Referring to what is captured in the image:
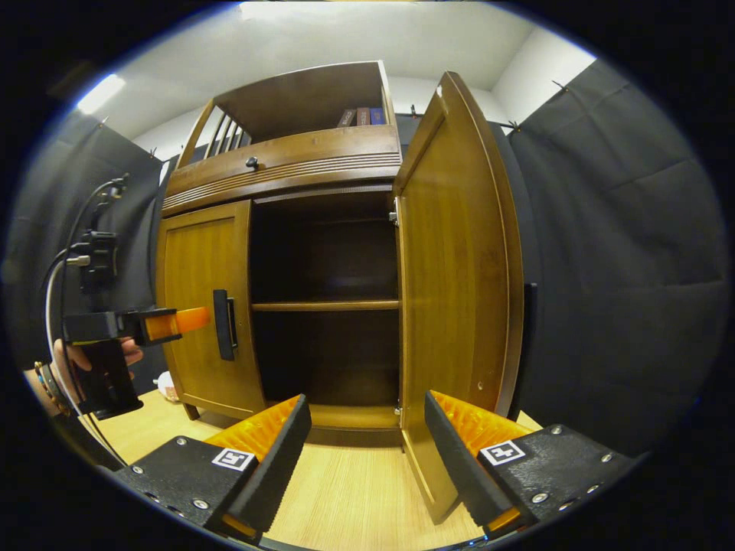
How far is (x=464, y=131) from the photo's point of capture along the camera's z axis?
4.92 inches

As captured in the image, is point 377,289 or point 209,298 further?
point 377,289

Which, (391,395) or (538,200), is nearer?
(391,395)

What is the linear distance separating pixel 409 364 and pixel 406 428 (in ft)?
0.494

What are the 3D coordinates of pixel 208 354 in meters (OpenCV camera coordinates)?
(-0.346, 0.194, 0.426)

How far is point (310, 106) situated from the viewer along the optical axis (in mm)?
695

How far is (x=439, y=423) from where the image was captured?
0.346 ft

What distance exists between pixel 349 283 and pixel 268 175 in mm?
450

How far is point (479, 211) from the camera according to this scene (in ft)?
0.423

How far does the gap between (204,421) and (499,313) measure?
779 millimetres

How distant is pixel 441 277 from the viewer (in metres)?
0.206

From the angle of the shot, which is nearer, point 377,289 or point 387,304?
point 387,304

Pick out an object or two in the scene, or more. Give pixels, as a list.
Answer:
- shoe cabinet (299, 229)
- light wood-grain floor (360, 497)

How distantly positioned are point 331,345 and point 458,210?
731mm

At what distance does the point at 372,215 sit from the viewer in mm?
610

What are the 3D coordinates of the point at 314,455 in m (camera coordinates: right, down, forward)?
(-0.116, 0.453, 0.394)

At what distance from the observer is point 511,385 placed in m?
0.105

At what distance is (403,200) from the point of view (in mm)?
345
